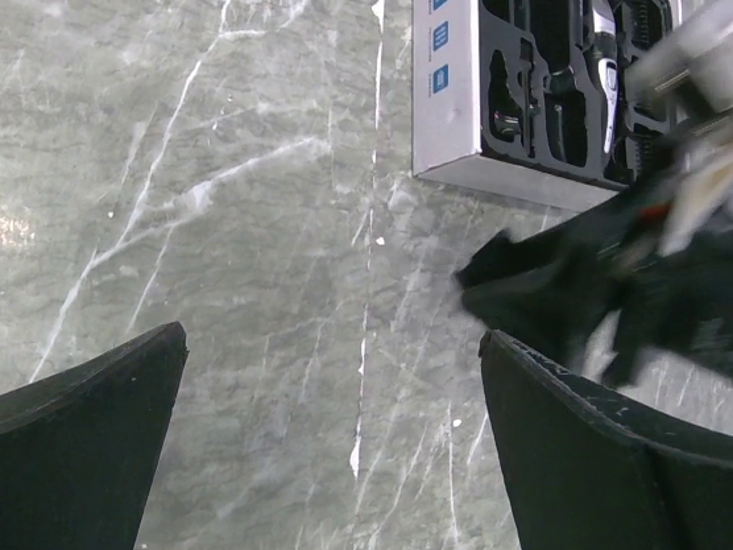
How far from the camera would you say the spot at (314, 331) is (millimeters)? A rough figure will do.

311 mm.

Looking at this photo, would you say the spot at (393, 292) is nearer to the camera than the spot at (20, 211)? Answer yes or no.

No.

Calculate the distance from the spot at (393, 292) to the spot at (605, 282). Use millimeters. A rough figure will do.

162 mm.

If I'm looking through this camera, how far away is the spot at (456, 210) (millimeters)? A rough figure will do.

385 mm.

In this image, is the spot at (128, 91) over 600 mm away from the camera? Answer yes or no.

No.

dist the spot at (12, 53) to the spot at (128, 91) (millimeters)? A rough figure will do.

51 mm.

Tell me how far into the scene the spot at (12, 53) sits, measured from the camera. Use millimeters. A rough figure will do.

232 mm.

